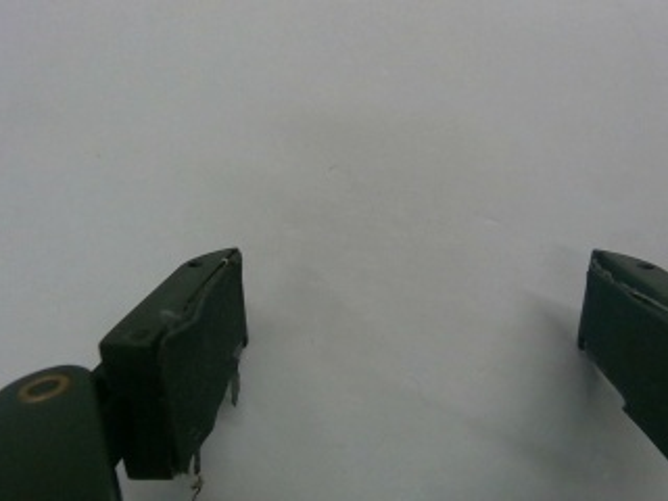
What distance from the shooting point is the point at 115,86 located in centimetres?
15.4

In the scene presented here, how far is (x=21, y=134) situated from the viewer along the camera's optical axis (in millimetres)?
145

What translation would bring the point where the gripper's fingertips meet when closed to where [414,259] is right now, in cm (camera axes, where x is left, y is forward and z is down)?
(-0.3, 1.0, -0.6)

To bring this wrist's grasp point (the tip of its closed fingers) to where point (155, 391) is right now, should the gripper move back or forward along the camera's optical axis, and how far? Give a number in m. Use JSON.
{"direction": "back", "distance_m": 0.046}

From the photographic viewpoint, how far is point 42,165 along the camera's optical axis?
14.0 cm

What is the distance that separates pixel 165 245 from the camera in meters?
0.126

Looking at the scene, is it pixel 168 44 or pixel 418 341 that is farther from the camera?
pixel 168 44

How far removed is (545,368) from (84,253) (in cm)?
12.3

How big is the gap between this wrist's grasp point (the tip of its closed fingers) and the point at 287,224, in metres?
0.039

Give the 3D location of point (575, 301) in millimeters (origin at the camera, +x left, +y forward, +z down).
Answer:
(-64, 114, 13)

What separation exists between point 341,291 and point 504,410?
49 millimetres

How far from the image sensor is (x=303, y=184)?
133mm

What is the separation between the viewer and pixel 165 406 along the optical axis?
0.066 m

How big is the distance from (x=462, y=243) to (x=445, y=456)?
0.054 metres

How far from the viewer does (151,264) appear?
12.4 cm

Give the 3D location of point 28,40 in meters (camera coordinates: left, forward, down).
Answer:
(0.105, 0.166, -0.073)

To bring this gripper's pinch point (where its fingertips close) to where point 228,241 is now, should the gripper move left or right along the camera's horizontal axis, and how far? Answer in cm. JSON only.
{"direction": "left", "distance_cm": 4.7}

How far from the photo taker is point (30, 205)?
134 mm

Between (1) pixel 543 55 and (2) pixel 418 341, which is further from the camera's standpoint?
(1) pixel 543 55

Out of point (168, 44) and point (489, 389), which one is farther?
point (168, 44)

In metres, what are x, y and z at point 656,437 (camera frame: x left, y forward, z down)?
(-0.052, 0.068, 0.030)

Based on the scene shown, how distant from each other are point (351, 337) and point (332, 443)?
25 millimetres

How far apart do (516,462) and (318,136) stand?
0.341 ft

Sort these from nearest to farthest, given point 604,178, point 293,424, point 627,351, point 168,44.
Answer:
point 627,351, point 293,424, point 604,178, point 168,44

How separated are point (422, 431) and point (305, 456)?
0.088 ft

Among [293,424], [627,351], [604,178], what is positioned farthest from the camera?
[604,178]

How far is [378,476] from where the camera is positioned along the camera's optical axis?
0.321ft
